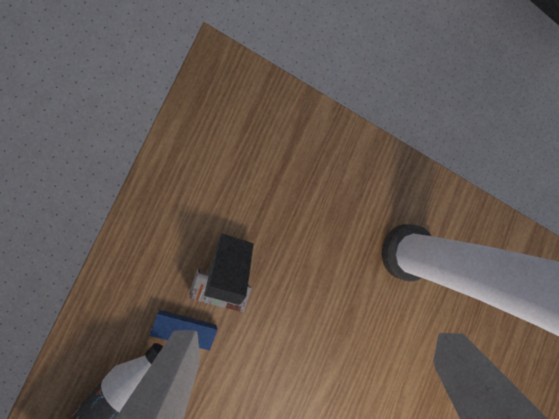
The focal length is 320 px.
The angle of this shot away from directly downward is 16 degrees.
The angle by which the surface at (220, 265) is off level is 42 degrees.
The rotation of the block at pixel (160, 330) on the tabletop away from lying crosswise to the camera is 21 degrees.
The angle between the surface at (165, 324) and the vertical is 90 degrees.
